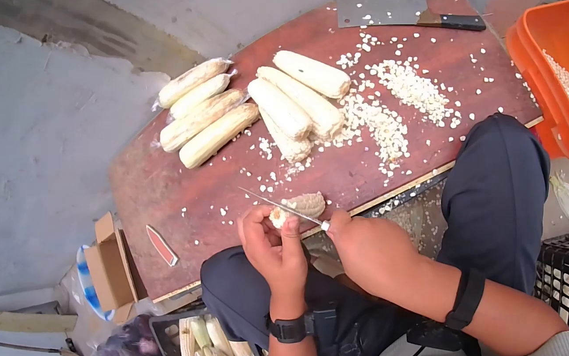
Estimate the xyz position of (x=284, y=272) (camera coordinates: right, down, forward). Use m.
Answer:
(-0.001, 0.110, 0.302)

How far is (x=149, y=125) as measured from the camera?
59.8cm

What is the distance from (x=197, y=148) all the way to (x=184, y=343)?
0.61 meters

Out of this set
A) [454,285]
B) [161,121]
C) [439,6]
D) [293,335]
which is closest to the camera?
[454,285]

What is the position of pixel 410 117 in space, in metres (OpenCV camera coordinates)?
(0.207, -0.107, 0.411)

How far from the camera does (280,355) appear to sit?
31.2cm

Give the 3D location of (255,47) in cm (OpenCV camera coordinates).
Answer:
(-6.6, -27.4, 51.6)

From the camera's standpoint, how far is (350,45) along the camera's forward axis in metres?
0.45

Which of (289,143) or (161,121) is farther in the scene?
(161,121)

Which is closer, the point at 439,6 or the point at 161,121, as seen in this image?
the point at 439,6

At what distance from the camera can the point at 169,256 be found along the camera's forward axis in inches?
21.87

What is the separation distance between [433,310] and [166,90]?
1.981 feet

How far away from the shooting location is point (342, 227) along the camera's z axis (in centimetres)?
27.3

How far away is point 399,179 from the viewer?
1.364 feet

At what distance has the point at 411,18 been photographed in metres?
0.40

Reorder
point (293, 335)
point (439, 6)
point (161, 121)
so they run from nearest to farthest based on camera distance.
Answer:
point (293, 335) → point (439, 6) → point (161, 121)

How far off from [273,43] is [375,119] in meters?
0.26

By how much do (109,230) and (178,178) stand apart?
0.50 m

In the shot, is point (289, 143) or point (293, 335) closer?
point (293, 335)

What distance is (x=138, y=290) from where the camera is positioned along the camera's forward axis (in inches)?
28.54

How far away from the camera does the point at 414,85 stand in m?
0.41

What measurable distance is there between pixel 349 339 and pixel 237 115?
0.43 meters

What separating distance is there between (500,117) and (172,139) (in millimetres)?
569
